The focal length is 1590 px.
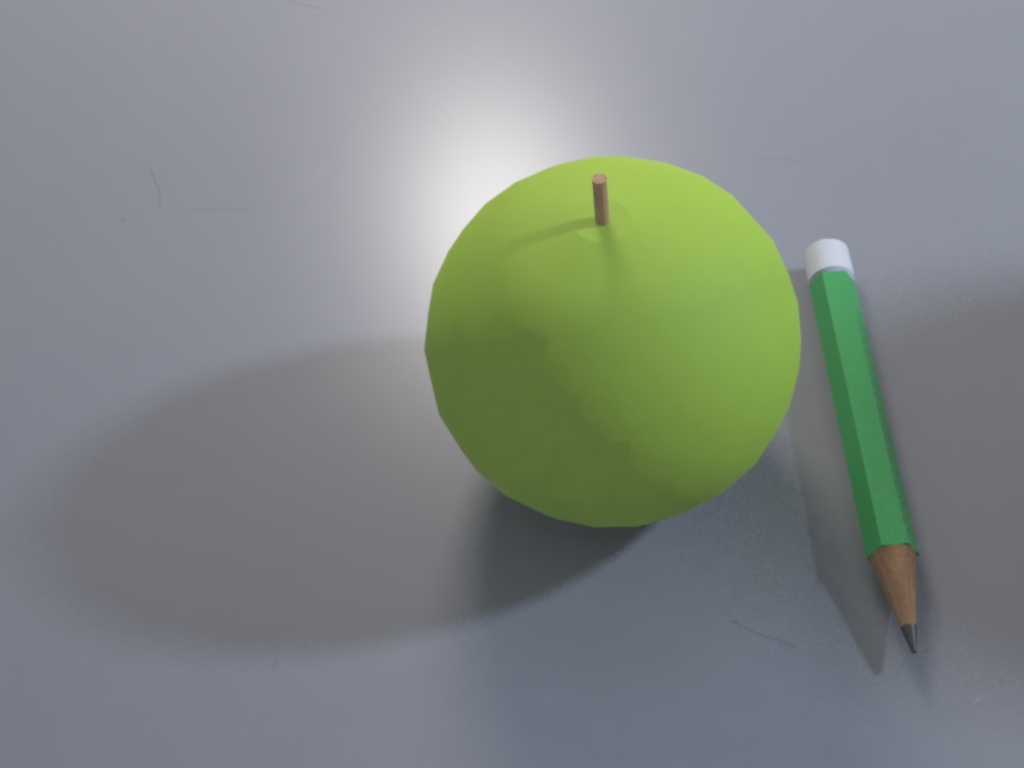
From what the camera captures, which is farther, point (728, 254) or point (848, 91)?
point (848, 91)

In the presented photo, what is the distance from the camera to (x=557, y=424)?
271 mm

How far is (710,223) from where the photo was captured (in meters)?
0.278

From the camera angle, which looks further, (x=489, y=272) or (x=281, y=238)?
(x=281, y=238)

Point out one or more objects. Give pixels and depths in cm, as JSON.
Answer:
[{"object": "pencil", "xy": [864, 430], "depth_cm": 31.1}]

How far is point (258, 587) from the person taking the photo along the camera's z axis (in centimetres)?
31.3

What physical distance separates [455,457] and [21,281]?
0.118 metres

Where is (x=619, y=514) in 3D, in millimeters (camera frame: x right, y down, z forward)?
(19, 23, 286)

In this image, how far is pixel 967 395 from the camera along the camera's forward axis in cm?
32.5

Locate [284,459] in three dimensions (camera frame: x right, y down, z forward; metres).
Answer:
(-0.047, 0.016, 0.332)

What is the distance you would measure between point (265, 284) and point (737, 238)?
128mm

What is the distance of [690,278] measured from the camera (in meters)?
0.271

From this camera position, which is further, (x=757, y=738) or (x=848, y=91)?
(x=848, y=91)

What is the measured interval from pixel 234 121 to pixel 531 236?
0.148m

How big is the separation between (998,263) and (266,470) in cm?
16.3

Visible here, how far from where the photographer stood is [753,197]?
0.366 m

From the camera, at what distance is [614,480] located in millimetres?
276

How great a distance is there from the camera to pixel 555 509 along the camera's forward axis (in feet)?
0.947
